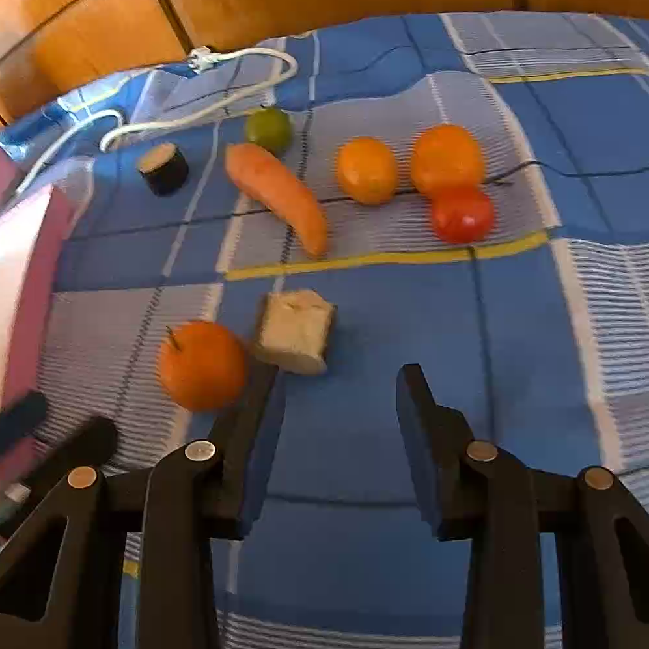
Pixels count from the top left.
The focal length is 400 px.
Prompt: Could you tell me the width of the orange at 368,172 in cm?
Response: 3.2

